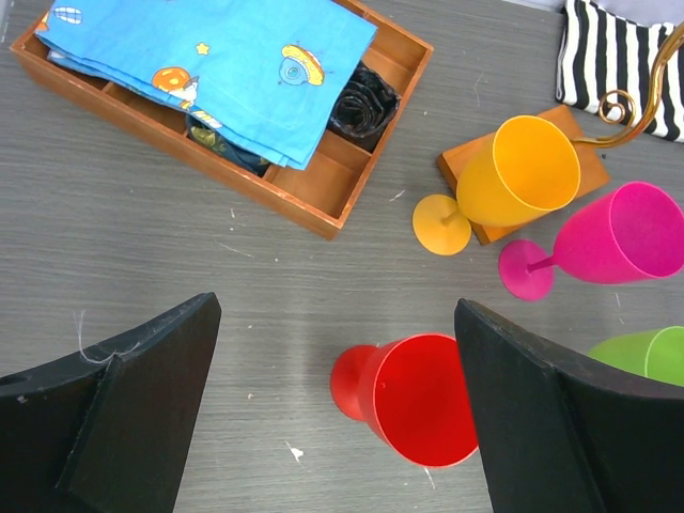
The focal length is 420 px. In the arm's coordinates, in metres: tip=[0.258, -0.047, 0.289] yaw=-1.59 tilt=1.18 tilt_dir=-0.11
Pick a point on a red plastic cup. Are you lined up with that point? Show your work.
Red plastic cup: pixel (402, 387)
Where the gripper would land, going straight down: (276, 353)
Offset right in the picture ~ 0.104 m
Offset up in the picture ~ -0.030 m
Picture right, in the arm's axes = (cos(yaw), sin(yaw)) = (cos(-1.59), sin(-1.59)) = (-0.019, -1.000)
Picture up, in the arm's axes = (-sin(yaw), cos(yaw)) = (1.000, -0.019)
Move = offset right * picture right + offset up * picture up = 0.104 * (-0.019, -1.000) + (-0.030) * (1.000, -0.019) = (-0.032, -0.103) m
Target = tip + move = (0.258, -0.047) + (-0.032, -0.103) = (0.226, -0.150) m
Distance to move = sqrt((-0.032)**2 + (-0.103)**2) = 0.108 m
Lined up (within 0.02 m)? 0.108 >= 0.02, so no
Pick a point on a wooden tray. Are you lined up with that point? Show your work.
Wooden tray: pixel (316, 197)
Where the gripper would land, going straight down: (276, 353)
Offset right in the picture ~ 0.034 m
Offset up in the picture ~ 0.167 m
Picture right, in the arm's axes = (cos(yaw), sin(yaw)) = (cos(-1.59), sin(-1.59)) = (-0.019, -1.000)
Picture up, in the arm's axes = (-sin(yaw), cos(yaw)) = (1.000, -0.019)
Move = offset right * picture right + offset up * picture up = 0.034 * (-0.019, -1.000) + 0.167 * (1.000, -0.019) = (0.166, -0.037) m
Target = tip + move = (0.258, -0.047) + (0.166, -0.037) = (0.424, -0.084) m
Distance to move = sqrt(0.166**2 + (-0.037)**2) = 0.170 m
Lined up (within 0.02 m)? 0.170 >= 0.02, so no
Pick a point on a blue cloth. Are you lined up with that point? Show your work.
Blue cloth: pixel (262, 68)
Where the gripper would land, going straight down: (276, 353)
Offset right in the picture ~ -0.035 m
Offset up in the picture ~ 0.264 m
Picture right, in the arm's axes = (cos(yaw), sin(yaw)) = (cos(-1.59), sin(-1.59)) = (-0.019, -1.000)
Picture up, in the arm's axes = (-sin(yaw), cos(yaw)) = (1.000, -0.019)
Move = offset right * picture right + offset up * picture up = -0.035 * (-0.019, -1.000) + 0.264 * (1.000, -0.019) = (0.265, 0.030) m
Target = tip + move = (0.258, -0.047) + (0.265, 0.030) = (0.523, -0.017) m
Distance to move = sqrt(0.265**2 + 0.030**2) = 0.267 m
Lined up (within 0.02 m)? 0.267 >= 0.02, so no
